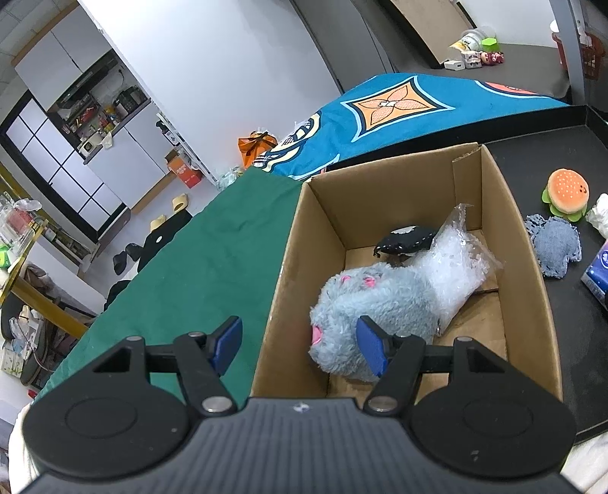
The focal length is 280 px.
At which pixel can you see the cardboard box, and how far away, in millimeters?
[505,213], 144 millimeters

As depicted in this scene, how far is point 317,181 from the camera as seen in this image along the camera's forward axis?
0.236 metres

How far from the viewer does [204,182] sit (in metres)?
1.900

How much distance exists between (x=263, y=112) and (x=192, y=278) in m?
1.300

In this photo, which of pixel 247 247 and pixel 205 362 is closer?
pixel 205 362

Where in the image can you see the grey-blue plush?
[372, 312]

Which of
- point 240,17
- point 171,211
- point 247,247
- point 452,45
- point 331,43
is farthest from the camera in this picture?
point 171,211

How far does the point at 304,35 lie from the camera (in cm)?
127.5

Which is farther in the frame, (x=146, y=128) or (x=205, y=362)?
(x=146, y=128)

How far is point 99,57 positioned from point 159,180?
56.08 inches

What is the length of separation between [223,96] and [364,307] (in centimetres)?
149.5

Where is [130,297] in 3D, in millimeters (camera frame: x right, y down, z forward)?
(-356, 91, 510)

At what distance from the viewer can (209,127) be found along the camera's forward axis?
4.506 ft

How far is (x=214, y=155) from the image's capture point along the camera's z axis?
1.478m

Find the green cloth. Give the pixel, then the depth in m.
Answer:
(198, 258), 0.463 m

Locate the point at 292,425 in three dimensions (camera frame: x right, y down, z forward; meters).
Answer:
(-0.002, 0.036, 0.052)

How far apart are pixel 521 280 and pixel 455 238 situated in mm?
73

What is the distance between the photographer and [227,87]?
1280 mm

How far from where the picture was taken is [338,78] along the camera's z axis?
1.493 metres

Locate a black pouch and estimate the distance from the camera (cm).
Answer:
[407,239], 22.1 cm

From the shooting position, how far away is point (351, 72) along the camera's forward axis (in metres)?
1.354
